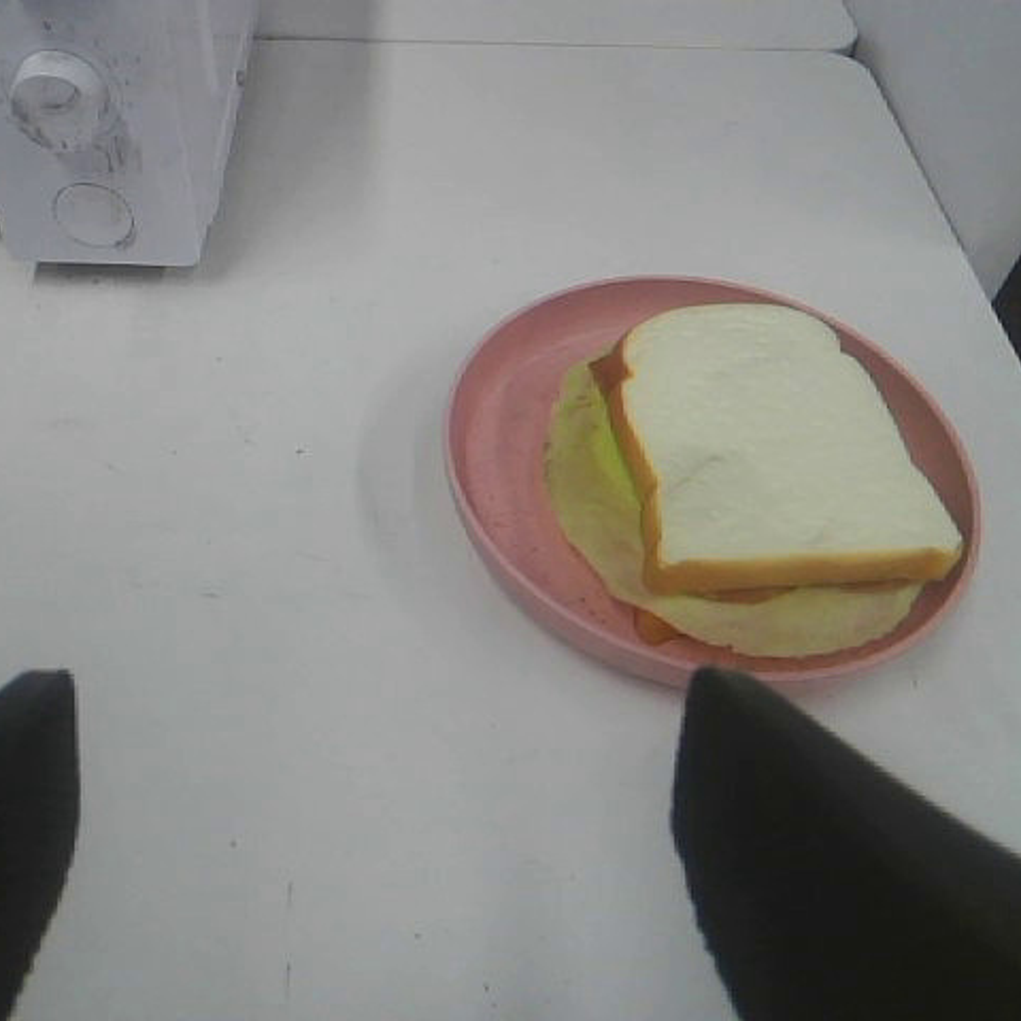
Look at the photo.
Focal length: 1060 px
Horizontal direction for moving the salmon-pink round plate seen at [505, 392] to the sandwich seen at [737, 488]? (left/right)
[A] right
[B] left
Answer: [A]
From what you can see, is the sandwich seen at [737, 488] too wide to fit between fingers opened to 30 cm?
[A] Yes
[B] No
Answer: [B]
